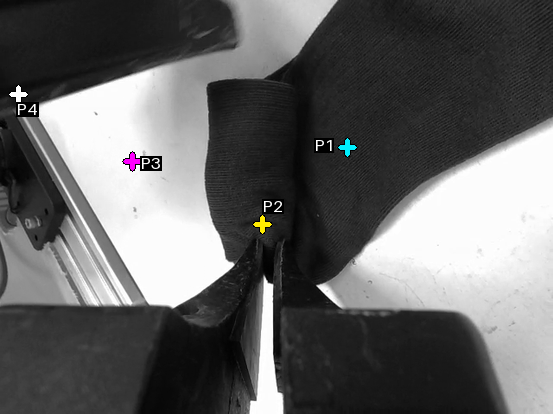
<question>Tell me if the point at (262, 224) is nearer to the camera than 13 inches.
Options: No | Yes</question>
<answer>Yes</answer>
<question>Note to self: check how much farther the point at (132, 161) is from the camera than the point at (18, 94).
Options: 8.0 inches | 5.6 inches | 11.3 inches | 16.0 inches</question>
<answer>5.6 inches</answer>
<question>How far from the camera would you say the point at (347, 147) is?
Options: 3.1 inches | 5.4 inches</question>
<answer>5.4 inches</answer>
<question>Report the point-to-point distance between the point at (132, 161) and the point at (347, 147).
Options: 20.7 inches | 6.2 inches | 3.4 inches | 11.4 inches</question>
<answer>6.2 inches</answer>
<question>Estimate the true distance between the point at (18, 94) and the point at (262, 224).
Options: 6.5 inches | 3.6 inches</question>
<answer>3.6 inches</answer>
